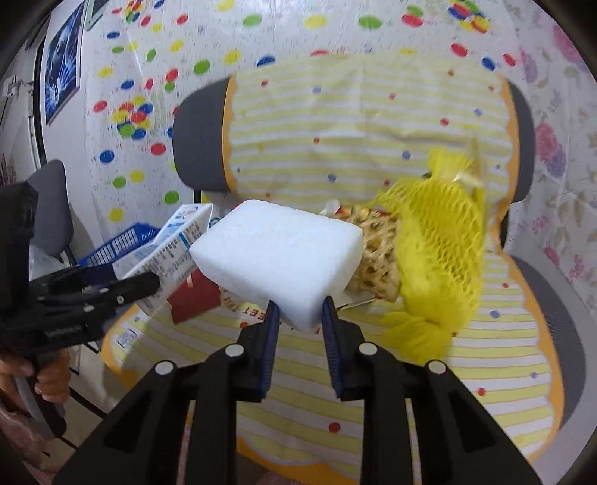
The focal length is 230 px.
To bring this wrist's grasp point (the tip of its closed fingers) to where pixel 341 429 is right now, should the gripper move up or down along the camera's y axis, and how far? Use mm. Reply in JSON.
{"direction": "down", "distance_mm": 104}

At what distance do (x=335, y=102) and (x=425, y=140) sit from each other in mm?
162

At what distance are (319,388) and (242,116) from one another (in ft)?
1.516

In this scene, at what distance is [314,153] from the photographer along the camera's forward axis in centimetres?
36.5

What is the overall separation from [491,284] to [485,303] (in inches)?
1.90

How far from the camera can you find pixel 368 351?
0.071 meters

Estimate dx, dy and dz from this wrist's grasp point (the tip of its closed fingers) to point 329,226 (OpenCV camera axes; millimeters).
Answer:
(18, -52, 7)

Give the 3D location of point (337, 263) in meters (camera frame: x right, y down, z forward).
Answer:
(0.021, 0.006, 0.118)

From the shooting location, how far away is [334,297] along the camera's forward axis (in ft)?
0.398

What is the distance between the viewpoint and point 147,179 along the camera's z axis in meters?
0.629

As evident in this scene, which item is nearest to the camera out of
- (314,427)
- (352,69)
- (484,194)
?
(314,427)

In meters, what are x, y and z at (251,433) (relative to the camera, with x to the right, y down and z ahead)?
(-0.040, 0.157, 0.151)

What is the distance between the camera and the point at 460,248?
0.209 metres

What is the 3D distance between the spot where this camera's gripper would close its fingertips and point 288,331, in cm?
10.5

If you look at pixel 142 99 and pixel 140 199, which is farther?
pixel 140 199

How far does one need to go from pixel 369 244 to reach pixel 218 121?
41.7 cm

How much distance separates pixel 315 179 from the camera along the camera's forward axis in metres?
0.389

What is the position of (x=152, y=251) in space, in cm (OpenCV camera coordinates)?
(-11.6, -0.1, 15.6)

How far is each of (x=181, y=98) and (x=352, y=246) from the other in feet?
2.097

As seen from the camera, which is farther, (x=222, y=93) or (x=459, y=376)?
(x=222, y=93)

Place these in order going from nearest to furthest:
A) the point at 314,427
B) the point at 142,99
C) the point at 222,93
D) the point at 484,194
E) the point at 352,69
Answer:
the point at 314,427, the point at 484,194, the point at 352,69, the point at 222,93, the point at 142,99

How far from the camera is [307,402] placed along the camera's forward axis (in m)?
0.162

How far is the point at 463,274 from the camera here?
20.2 cm

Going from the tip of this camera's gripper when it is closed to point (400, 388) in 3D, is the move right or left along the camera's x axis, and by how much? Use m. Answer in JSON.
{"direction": "right", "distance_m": 0.028}

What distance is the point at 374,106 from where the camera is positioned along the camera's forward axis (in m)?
0.307

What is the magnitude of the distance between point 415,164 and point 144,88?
762mm

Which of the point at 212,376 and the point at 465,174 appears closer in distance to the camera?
the point at 212,376
